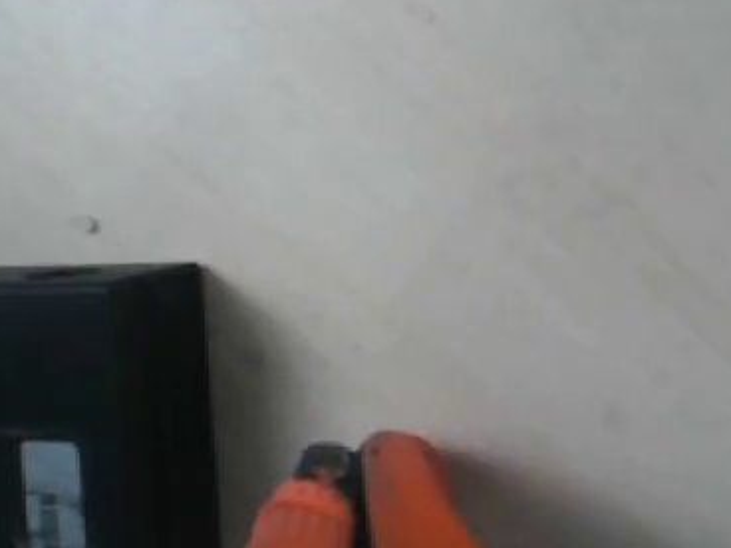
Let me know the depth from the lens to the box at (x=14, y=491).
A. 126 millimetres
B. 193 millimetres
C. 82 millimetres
A

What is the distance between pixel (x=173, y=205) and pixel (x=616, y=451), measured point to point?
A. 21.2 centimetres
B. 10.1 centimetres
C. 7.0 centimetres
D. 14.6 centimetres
C

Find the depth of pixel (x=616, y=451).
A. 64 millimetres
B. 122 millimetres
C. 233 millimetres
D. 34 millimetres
B

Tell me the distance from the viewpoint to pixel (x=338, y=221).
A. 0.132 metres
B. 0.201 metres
A

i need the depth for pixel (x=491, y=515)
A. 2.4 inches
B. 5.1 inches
B

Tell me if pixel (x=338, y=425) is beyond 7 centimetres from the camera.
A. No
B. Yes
B

